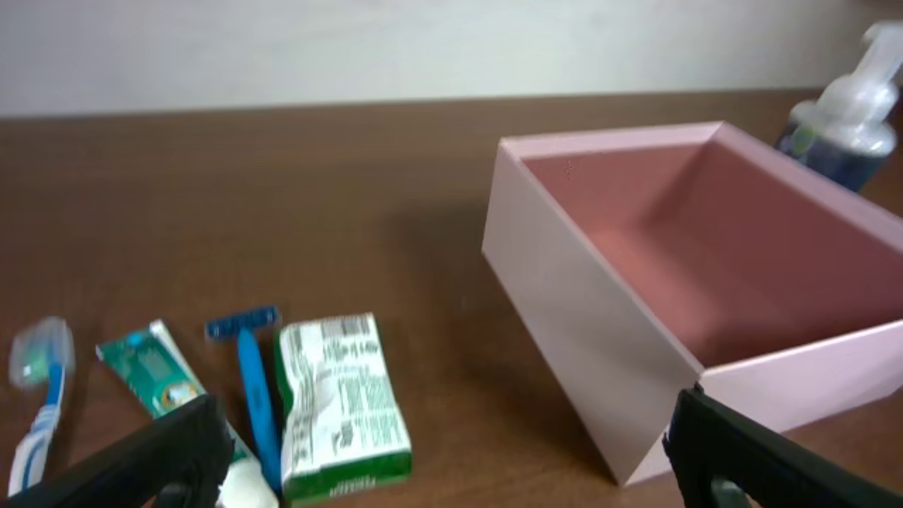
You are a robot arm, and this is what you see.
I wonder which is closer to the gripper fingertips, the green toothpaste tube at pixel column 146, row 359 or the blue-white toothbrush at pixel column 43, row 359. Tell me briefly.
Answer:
That's the green toothpaste tube.
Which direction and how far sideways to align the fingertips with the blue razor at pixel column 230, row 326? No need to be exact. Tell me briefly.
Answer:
Around 131 mm to the left.
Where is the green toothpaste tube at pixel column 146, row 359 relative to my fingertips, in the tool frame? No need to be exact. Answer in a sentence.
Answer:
Move the gripper 164 mm to the left, 85 mm down and 122 mm forward.
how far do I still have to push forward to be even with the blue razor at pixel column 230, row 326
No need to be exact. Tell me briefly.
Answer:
It's 153 mm.
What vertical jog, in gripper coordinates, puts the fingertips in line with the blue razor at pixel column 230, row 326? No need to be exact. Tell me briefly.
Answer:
Move the gripper 85 mm down.
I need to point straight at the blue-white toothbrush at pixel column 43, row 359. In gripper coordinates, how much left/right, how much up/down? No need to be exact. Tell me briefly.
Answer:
Shift 213 mm to the left and 80 mm down.
